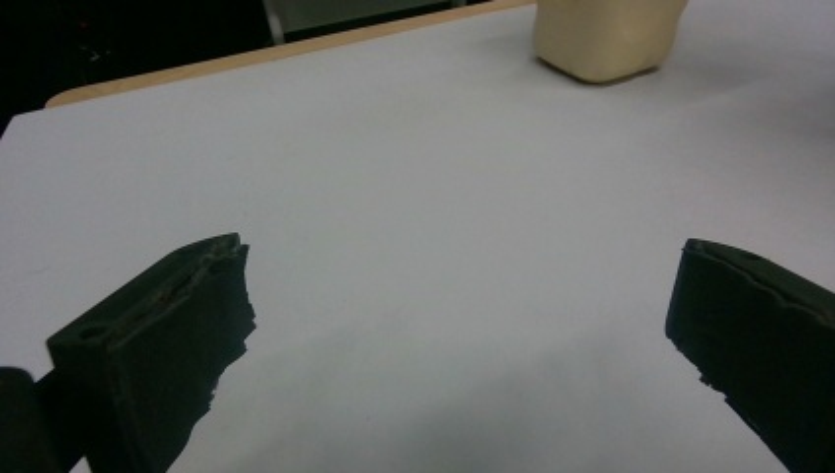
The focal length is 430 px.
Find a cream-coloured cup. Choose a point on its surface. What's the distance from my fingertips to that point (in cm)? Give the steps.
Where the fingertips would meet: pixel (454, 265), depth ≈ 11.4 cm
Cream-coloured cup: pixel (603, 40), depth ≈ 28.2 cm
Ahead = object depth - fingertip depth = 28.2 - 11.4 = 16.8 cm
Right of the fingertips ≈ 11.4 cm
Down from the fingertips ≈ -13.8 cm
Straight-line distance = √(ahead² + right² + down²) = √(16.8² + 11.4² + (-13.8)²) = 24.5 cm
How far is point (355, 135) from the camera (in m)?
0.277
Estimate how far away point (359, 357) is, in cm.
15.9
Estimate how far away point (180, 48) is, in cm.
149.9
